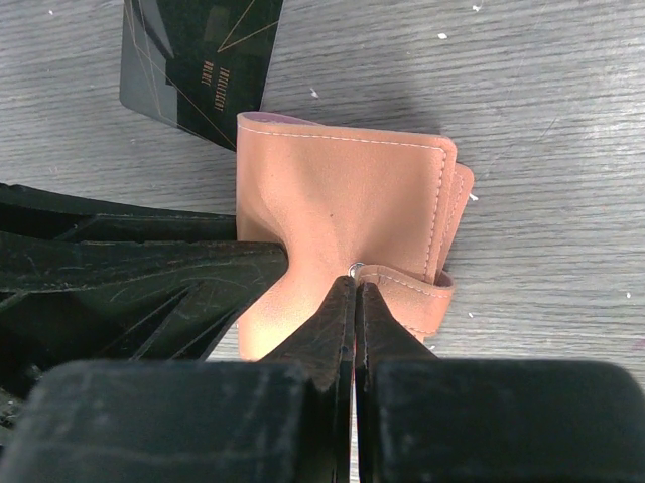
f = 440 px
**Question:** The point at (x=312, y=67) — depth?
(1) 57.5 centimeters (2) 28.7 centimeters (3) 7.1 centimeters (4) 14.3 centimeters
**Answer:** 4

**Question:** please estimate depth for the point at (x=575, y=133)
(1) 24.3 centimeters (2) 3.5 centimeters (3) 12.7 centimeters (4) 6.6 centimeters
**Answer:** 3

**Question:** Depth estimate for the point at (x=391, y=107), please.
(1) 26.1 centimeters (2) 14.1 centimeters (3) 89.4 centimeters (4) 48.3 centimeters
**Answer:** 2

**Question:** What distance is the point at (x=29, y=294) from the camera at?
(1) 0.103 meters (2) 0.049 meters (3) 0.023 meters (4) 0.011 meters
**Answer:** 1

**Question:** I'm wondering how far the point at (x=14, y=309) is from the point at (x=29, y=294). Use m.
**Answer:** 0.004 meters.

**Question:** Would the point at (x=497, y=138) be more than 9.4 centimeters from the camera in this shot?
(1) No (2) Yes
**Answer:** 2

